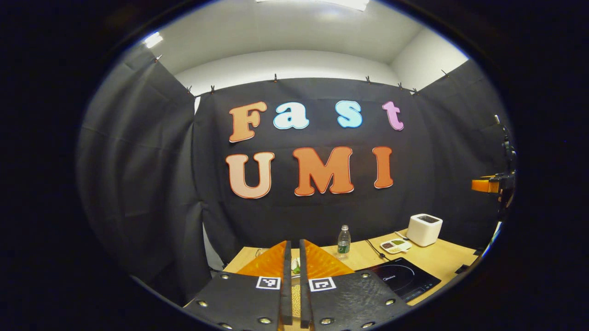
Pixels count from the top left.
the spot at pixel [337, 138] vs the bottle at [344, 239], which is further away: Given the spot at pixel [337, 138] and the bottle at [344, 239], the farther one from the lens is the spot at pixel [337, 138].
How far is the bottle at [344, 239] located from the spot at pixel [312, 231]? The spot at pixel [312, 231] lies at a distance from the bottle at [344, 239] of about 28.9cm.
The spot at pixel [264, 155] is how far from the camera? In camera coordinates, the spot at pixel [264, 155] has a depth of 84.5cm.
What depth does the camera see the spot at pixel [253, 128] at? The scene depth at the spot at pixel [253, 128] is 87.1cm.
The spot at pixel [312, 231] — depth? The spot at pixel [312, 231] has a depth from the camera of 81.7cm.
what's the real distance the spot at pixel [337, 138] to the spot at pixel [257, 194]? In the real scene, the spot at pixel [337, 138] and the spot at pixel [257, 194] are separated by 60.6cm, point to point.
